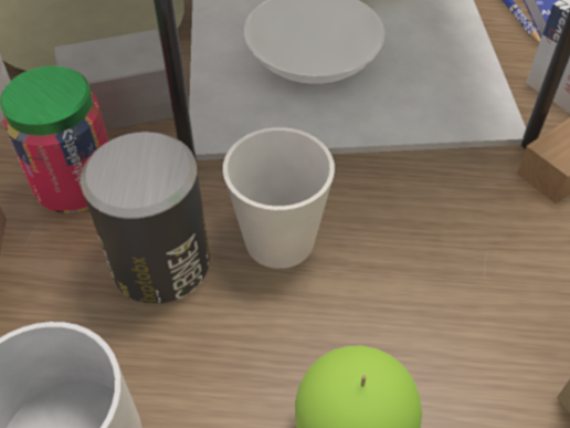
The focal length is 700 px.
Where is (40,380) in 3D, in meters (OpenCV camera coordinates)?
(-0.158, 0.108, 0.460)

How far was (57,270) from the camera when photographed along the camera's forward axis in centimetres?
53.4

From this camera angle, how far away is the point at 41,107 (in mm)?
495

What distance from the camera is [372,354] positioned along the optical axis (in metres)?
0.42

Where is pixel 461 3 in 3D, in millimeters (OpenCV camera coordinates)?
(190, -226, 736)

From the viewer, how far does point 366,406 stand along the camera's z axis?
392 mm

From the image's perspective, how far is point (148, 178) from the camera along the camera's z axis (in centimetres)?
44.5

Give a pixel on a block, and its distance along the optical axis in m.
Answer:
[123,76], 0.586 m

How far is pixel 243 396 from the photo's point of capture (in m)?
0.47

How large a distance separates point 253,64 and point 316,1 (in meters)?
0.10

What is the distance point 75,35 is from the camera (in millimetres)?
706

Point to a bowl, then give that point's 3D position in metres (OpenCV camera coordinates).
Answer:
(314, 35), at (0.030, -0.179, 0.694)

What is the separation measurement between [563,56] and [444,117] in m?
0.12

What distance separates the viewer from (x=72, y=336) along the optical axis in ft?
1.39
